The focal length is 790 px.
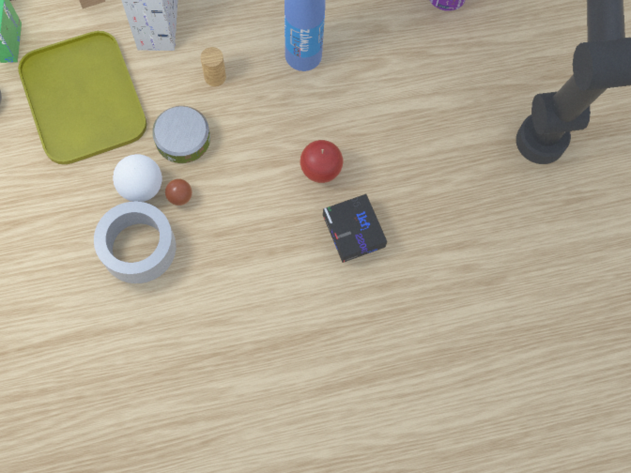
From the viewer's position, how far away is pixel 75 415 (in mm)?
1085

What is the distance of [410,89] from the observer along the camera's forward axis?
127.1cm

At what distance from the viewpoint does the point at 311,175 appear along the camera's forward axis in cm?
117.3

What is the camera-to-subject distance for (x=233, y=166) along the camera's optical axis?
1217 mm

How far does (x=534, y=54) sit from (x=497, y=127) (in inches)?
5.96

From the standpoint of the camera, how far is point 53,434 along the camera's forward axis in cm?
107.6

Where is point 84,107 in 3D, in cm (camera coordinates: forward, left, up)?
(124.0, 36.0, 20.1)

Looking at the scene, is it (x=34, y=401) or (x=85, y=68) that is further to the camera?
(x=85, y=68)

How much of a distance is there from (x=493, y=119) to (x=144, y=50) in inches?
22.42

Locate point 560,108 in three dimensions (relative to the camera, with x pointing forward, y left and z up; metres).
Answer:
(1.101, -0.339, 0.178)

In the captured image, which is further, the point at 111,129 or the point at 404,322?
the point at 111,129

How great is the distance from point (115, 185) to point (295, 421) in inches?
16.76

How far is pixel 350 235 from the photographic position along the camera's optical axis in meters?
1.155

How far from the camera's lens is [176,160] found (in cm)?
120.0

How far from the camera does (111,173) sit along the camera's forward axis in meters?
1.207

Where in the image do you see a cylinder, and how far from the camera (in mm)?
(213, 67), 1208 mm

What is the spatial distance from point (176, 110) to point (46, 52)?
0.820 feet
